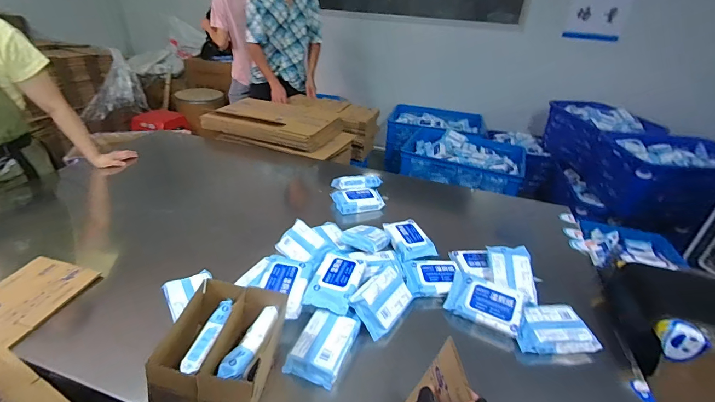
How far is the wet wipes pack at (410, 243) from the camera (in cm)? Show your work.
Edge pixels: (382, 224), (438, 255)
Physical size ~ 18.5 cm
Size in the image = sqrt((438 - 382)**2 + (255 - 224)**2) = 64 px
Focal length ~ 340 px
Depth = focal length * physical size / size in the image = 340 * 18.5 / 64 = 98.3 cm
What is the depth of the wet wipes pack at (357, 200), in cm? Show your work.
Edge pixels: (333, 203), (383, 199)
Physical size ~ 18.0 cm
Size in the image = sqrt((383 - 333)**2 + (203 - 199)**2) = 50 px
Depth = focal length * physical size / size in the image = 340 * 18.0 / 50 = 122.4 cm
